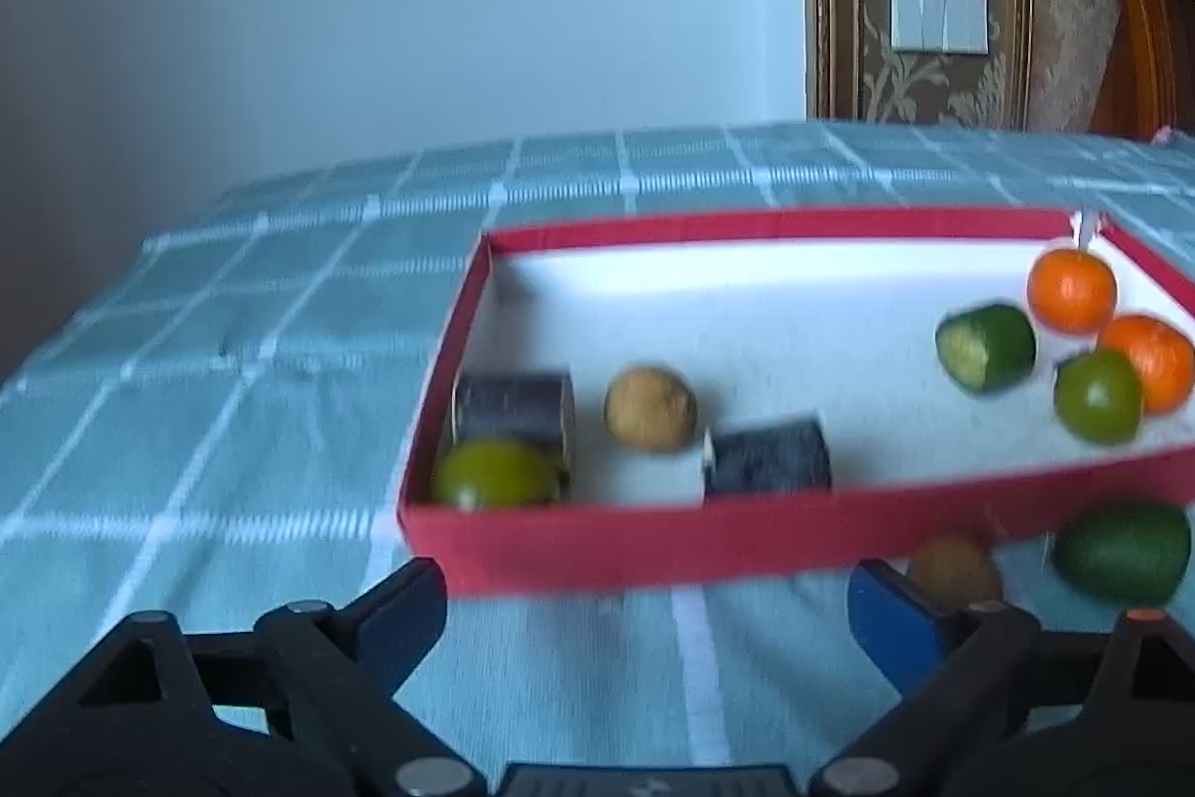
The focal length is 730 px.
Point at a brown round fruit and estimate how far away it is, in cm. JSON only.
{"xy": [650, 409], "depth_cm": 21.9}
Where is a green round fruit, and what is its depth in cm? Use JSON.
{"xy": [1095, 387], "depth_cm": 21.6}
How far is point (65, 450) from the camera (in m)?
0.250
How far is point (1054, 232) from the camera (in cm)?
34.1
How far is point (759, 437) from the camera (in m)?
0.184
